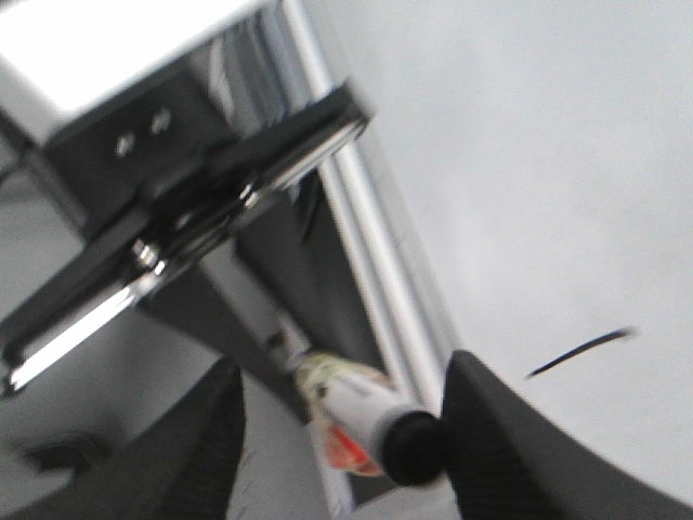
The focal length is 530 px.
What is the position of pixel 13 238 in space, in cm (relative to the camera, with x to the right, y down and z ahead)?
(-74.9, -2.2, 118.8)

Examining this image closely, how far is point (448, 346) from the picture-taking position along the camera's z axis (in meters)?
0.322

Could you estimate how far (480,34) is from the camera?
263 millimetres

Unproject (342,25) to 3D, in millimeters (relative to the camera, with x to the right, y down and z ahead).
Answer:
(-6, -167, 398)

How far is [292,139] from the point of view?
200 mm

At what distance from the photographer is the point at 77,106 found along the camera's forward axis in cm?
11.4

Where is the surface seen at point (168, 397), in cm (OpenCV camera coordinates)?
(-37.2, 30.2, 108.8)

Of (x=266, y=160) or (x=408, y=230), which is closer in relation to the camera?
(x=266, y=160)

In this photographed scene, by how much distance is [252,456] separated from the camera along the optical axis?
1.061 meters

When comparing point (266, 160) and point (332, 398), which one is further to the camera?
point (266, 160)

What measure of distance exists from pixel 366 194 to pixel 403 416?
0.319 metres

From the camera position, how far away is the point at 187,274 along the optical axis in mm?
176

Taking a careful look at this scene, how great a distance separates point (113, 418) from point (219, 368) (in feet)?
3.529

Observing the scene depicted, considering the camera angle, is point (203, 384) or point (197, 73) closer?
point (203, 384)

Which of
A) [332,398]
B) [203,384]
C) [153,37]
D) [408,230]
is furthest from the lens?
[408,230]

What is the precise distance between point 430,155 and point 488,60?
0.067 metres

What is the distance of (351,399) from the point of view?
0.131 m

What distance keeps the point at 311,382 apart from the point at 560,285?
0.133 meters

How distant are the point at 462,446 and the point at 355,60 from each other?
335 mm

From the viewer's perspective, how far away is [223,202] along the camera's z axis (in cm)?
18.5

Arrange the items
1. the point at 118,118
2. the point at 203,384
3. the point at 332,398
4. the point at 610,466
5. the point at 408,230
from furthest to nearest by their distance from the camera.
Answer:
the point at 408,230 → the point at 118,118 → the point at 332,398 → the point at 203,384 → the point at 610,466

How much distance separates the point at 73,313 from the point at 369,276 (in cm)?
26.1

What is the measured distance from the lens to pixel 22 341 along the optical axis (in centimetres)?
16.9
